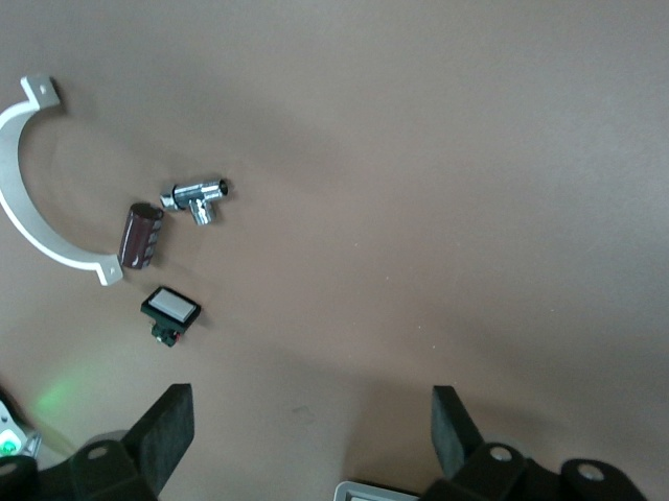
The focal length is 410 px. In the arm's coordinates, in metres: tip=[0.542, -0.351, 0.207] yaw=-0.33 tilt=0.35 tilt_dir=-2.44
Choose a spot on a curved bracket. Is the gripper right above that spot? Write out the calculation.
Curved bracket: pixel (15, 194)
Going straight down, the gripper lands at: (369, 234)
Error right in the picture ≈ -0.357 m
Error up in the picture ≈ 0.029 m
Picture right, in the arm's axes = (cos(yaw), sin(yaw)) = (cos(-0.33), sin(-0.33)) = (0.946, -0.324)
Picture up, in the arm's axes = (-sin(yaw), cos(yaw)) = (0.324, 0.946)
Move = error right × picture right + error up × picture up = -0.357 × (0.946, -0.324) + 0.029 × (0.324, 0.946) = (-0.328, 0.143) m
Target = tip + move = (0.542, -0.351) + (-0.328, 0.143) = (0.214, -0.208) m
Distance to move = √((-0.328)² + 0.143²) = 0.358 m
Lined up (within 0.02 m)? 0.358 ≥ 0.02, so no
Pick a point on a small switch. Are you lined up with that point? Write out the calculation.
Small switch: pixel (169, 309)
Going straight down, the gripper lands at: (369, 234)
Error right in the picture ≈ -0.198 m
Error up in the picture ≈ -0.082 m
Picture right, in the arm's axes = (cos(yaw), sin(yaw)) = (cos(-0.33), sin(-0.33)) = (0.946, -0.324)
Picture up, in the arm's axes = (-sin(yaw), cos(yaw)) = (0.324, 0.946)
Move = error right × picture right + error up × picture up = -0.198 × (0.946, -0.324) + (-0.082) × (0.324, 0.946) = (-0.214, -0.013) m
Target = tip + move = (0.542, -0.351) + (-0.214, -0.013) = (0.328, -0.364) m
Distance to move = √((-0.214)² + (-0.013)²) = 0.214 m
Lined up (within 0.02 m)? 0.214 ≥ 0.02, so no
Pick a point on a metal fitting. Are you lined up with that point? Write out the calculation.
Metal fitting: pixel (195, 197)
Going straight down, the gripper lands at: (369, 234)
Error right in the picture ≈ -0.151 m
Error up in the picture ≈ 0.034 m
Picture right, in the arm's axes = (cos(yaw), sin(yaw)) = (cos(-0.33), sin(-0.33)) = (0.946, -0.324)
Picture up, in the arm's axes = (-sin(yaw), cos(yaw)) = (0.324, 0.946)
Move = error right × picture right + error up × picture up = -0.151 × (0.946, -0.324) + 0.034 × (0.324, 0.946) = (-0.132, 0.081) m
Target = tip + move = (0.542, -0.351) + (-0.132, 0.081) = (0.410, -0.270) m
Distance to move = √((-0.132)² + 0.081²) = 0.155 m
Lined up (within 0.02 m)? 0.155 ≥ 0.02, so no
